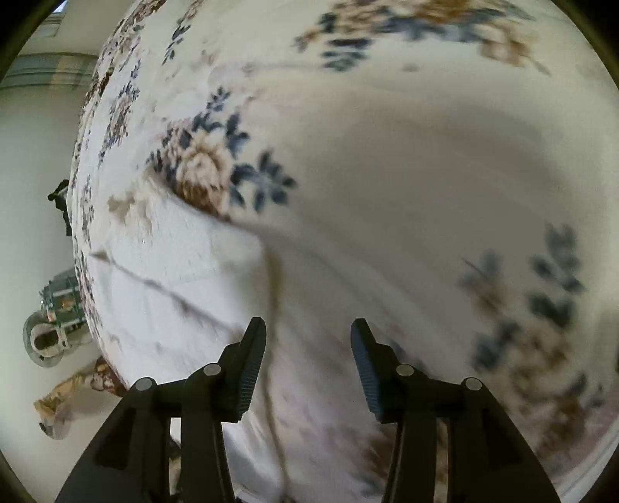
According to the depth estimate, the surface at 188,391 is 6.1 centimeters from the camera.
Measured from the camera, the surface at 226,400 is 6.4 centimeters away.
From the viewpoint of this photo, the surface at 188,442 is 4.2 centimeters away.
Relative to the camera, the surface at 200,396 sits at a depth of 6.0 centimeters.
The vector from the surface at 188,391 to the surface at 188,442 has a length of 2.1 centimeters.
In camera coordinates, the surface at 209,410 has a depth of 5.5 centimeters.
